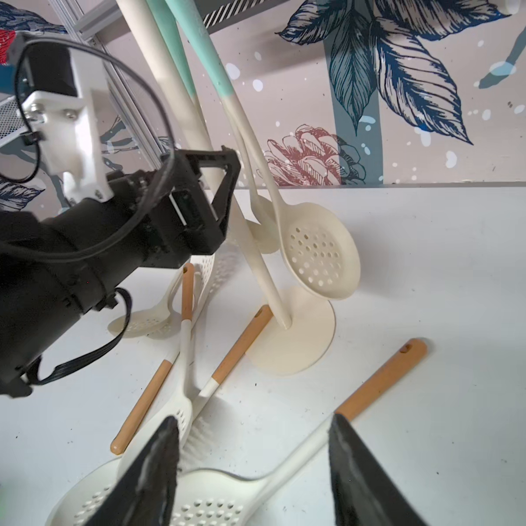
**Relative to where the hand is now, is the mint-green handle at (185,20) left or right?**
left

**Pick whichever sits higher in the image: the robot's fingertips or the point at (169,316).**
the point at (169,316)

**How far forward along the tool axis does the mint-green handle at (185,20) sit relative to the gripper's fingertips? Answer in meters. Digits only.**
0.198

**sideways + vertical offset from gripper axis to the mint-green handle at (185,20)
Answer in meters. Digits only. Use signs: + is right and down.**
-0.049, -0.137

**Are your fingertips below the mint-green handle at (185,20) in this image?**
yes

